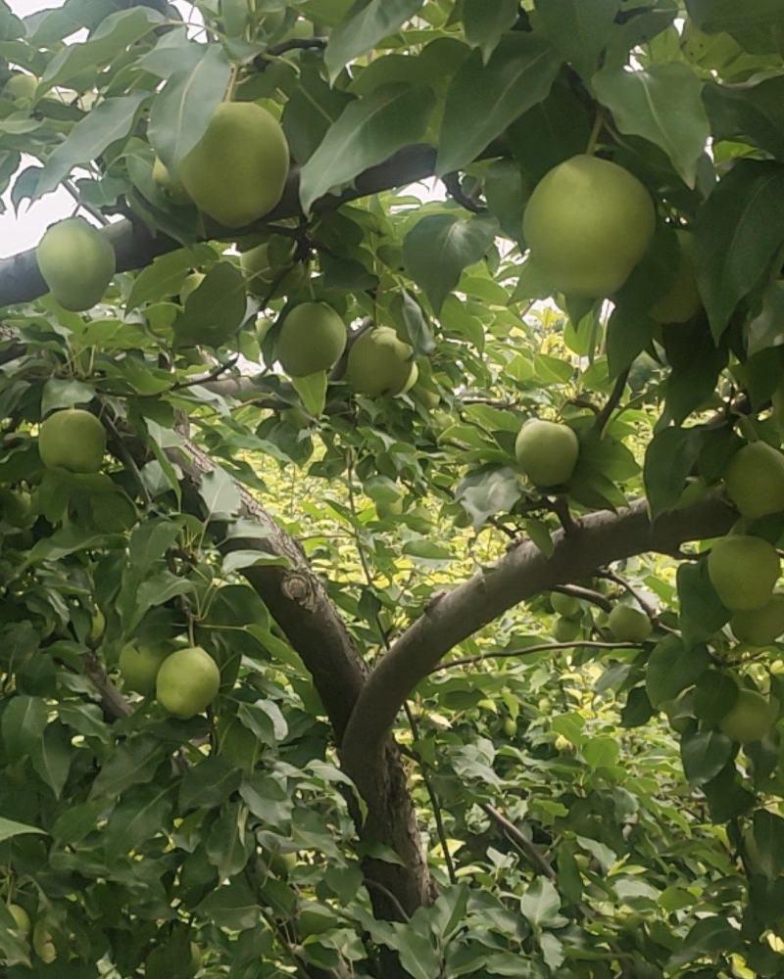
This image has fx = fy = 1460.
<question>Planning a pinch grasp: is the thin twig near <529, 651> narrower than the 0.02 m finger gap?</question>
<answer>yes</answer>
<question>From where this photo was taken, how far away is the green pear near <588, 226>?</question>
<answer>0.850 m</answer>
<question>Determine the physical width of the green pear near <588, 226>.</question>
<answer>0.077 m</answer>
